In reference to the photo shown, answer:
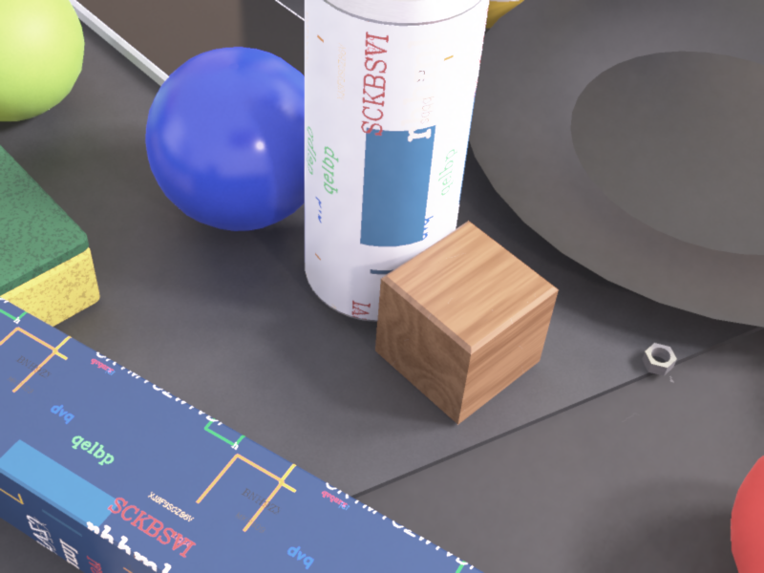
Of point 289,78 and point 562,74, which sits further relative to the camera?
point 562,74

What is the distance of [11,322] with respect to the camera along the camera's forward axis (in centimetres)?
33.8

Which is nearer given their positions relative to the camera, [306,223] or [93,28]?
[306,223]

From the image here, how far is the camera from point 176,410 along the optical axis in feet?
1.050

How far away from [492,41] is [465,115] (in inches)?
6.17

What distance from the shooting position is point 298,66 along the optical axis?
47.4cm

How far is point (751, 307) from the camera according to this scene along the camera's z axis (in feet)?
1.267

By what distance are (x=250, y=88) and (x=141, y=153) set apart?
8.9 centimetres

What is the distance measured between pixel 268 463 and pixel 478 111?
197 millimetres

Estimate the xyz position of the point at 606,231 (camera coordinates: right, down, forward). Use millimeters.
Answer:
(85, -21, 413)

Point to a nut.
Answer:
[662, 353]

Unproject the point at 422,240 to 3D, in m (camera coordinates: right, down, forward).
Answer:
(0.013, -0.015, 0.361)

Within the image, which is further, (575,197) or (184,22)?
(184,22)

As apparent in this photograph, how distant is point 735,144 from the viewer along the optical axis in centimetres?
46.1

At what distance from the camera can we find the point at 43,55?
420 mm

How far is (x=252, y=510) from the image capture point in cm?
30.0

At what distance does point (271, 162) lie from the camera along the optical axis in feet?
1.233

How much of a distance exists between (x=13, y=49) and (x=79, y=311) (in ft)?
0.348
